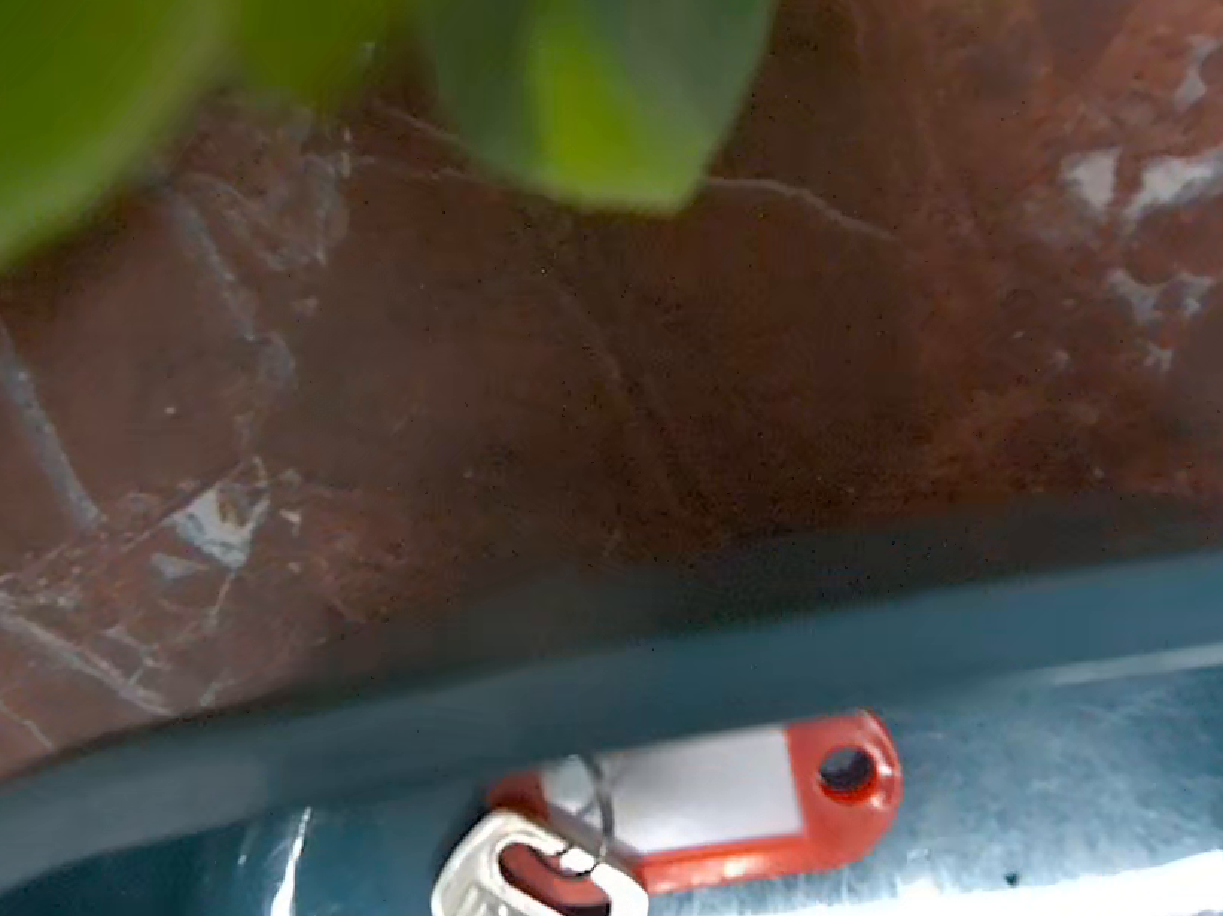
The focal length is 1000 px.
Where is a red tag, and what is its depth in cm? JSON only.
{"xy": [772, 800], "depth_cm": 11.6}
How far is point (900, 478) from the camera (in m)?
0.115
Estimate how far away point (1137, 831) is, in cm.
11.3
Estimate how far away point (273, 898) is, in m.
0.128
